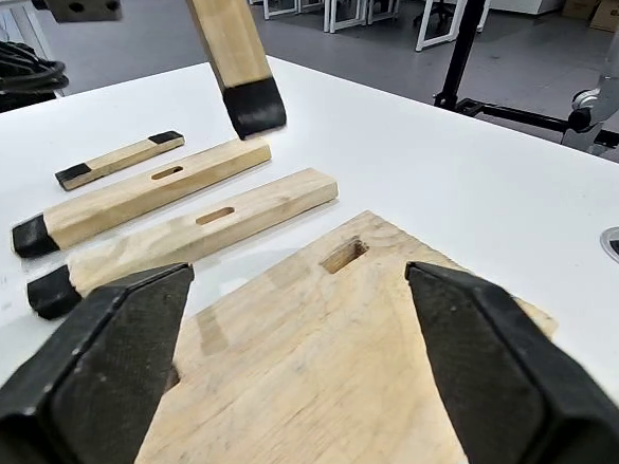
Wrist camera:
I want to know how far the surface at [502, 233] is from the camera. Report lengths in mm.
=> About 271mm
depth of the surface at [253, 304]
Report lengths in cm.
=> About 18.6cm
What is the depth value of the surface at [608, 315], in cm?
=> About 21.0cm
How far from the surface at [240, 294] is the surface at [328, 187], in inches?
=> About 5.5in
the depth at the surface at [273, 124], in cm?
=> About 15.1cm
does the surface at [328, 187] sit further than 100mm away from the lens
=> Yes
